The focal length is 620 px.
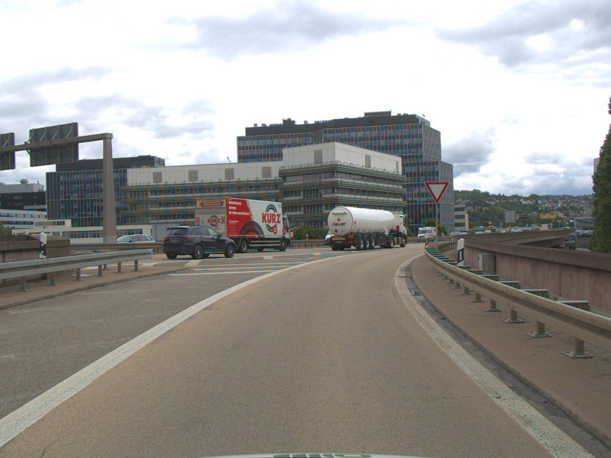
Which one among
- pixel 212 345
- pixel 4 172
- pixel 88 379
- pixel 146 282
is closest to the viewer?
pixel 88 379

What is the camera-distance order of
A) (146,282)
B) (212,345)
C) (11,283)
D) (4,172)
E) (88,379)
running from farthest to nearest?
(4,172)
(146,282)
(11,283)
(212,345)
(88,379)

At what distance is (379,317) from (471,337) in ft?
7.42

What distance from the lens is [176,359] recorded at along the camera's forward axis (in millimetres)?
7217

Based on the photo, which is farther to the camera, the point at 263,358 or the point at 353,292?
the point at 353,292

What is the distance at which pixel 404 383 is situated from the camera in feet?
21.1

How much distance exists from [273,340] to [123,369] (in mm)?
2462

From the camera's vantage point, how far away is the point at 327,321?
34.3 feet

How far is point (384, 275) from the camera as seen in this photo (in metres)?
20.8

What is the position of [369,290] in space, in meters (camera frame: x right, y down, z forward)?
(1.63, 1.50, 15.93)

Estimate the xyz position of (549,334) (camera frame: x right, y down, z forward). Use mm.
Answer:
(3331, 1367, 8513)

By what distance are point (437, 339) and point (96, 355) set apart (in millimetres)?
4671

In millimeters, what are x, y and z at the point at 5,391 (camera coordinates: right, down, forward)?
(-2788, 1435, 5673)

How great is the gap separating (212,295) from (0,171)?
35073 millimetres

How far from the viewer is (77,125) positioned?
3955 cm

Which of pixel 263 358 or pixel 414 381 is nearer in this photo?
pixel 414 381

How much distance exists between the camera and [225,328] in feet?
31.6

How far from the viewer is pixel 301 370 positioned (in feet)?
22.2

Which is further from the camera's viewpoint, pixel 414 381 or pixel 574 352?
pixel 574 352

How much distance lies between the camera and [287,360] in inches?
290

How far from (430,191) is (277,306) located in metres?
11.1

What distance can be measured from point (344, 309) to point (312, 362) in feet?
15.7

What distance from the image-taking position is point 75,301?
12.7 m
